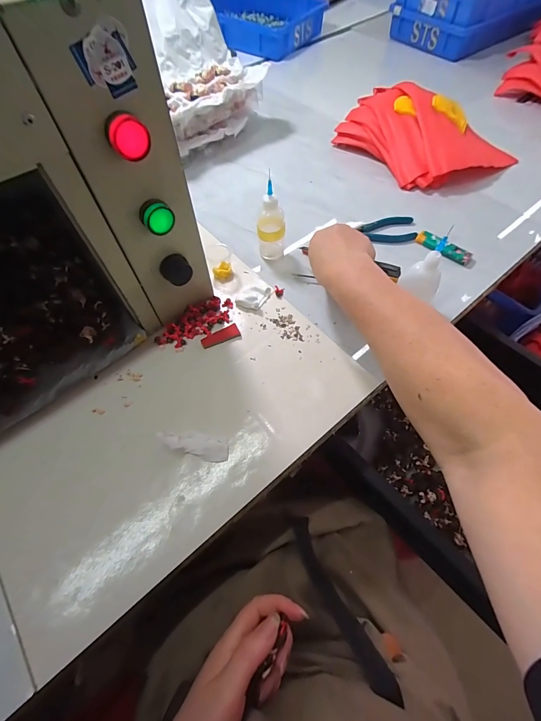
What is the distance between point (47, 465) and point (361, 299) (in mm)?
375

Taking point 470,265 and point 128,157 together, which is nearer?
point 128,157

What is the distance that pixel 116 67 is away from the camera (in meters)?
0.21

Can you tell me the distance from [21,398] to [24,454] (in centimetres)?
6.1

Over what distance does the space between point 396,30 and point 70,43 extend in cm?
102.8

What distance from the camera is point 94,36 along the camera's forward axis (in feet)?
0.63

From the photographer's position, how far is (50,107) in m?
0.20

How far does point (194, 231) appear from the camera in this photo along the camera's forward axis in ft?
1.10

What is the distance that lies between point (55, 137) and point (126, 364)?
231 mm

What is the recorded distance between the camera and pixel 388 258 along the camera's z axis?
474mm

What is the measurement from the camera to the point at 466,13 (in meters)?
0.69

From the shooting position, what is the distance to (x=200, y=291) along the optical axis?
406mm

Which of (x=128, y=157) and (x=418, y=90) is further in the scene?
(x=418, y=90)

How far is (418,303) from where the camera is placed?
0.854 ft

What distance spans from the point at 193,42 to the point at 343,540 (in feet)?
2.87

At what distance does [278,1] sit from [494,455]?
50.55 inches

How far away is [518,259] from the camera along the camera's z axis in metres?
0.45

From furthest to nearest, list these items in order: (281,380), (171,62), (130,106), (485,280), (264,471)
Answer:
(171,62), (485,280), (281,380), (264,471), (130,106)

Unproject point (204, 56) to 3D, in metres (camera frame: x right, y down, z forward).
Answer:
(-0.124, -0.571, 0.587)

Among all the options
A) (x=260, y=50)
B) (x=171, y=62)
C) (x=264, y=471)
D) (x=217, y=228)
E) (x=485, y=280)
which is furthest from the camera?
(x=260, y=50)

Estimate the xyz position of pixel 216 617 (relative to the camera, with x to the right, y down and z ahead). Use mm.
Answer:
(-58, 274, 334)

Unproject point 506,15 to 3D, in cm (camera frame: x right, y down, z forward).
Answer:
(56.1, -81.7, 74.1)

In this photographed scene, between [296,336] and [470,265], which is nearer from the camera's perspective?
[296,336]
